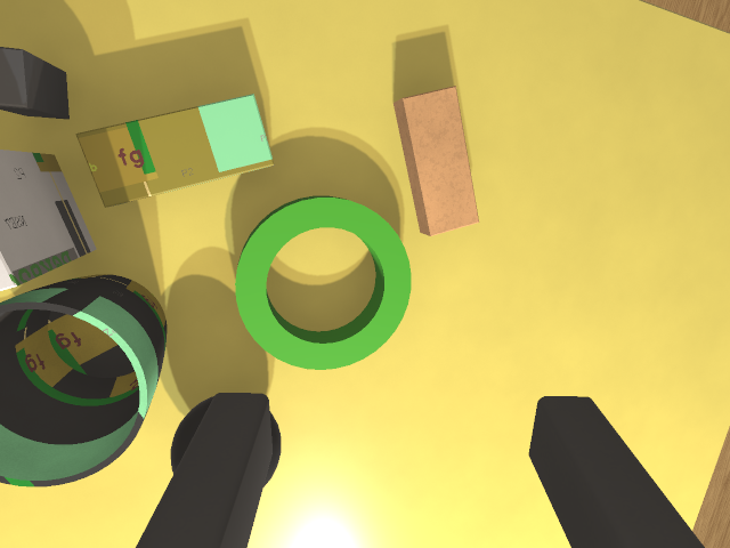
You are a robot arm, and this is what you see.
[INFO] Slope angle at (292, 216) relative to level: 0°
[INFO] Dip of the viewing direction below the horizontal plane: 72°
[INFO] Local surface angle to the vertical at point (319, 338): 1°
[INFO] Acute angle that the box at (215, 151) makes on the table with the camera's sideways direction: 14°
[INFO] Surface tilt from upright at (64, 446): 3°
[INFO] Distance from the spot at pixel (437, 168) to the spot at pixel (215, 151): 14 cm
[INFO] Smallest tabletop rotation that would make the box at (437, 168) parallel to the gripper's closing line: 76°
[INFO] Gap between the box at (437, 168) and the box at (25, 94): 19 cm
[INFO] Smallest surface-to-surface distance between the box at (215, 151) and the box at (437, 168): 9 cm
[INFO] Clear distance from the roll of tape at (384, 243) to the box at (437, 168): 2 cm
